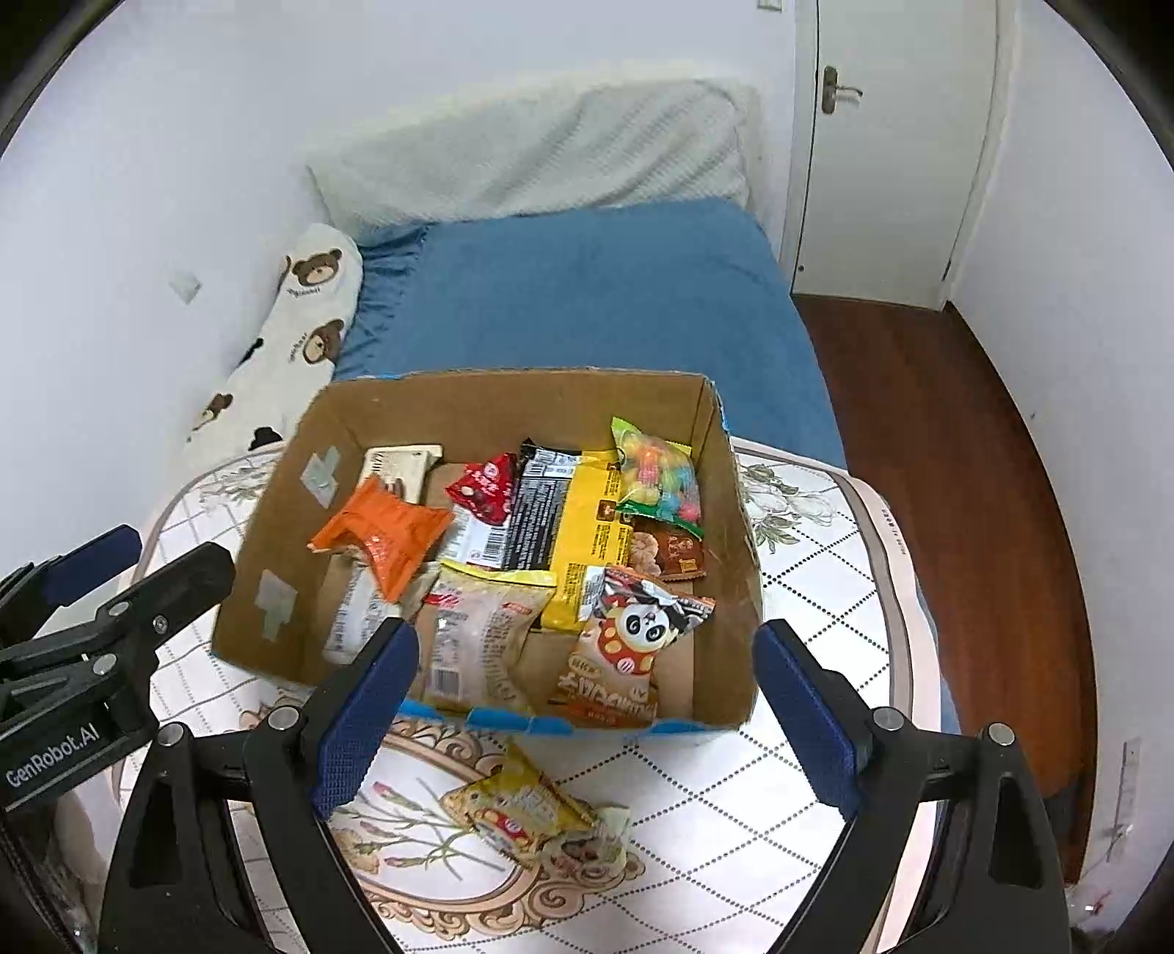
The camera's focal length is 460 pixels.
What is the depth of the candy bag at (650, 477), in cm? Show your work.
True size ≈ 5.4 cm
Opposite edges: (622, 480), (695, 474)
Size in the image = √((695 − 622)² + (480 − 474)²) = 73 px
Depth = focal length × true size / size in the image = 460 × 5.4 / 73 = 34.0 cm
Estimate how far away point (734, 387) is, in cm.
78.8
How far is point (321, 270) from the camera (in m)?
1.025
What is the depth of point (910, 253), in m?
1.244
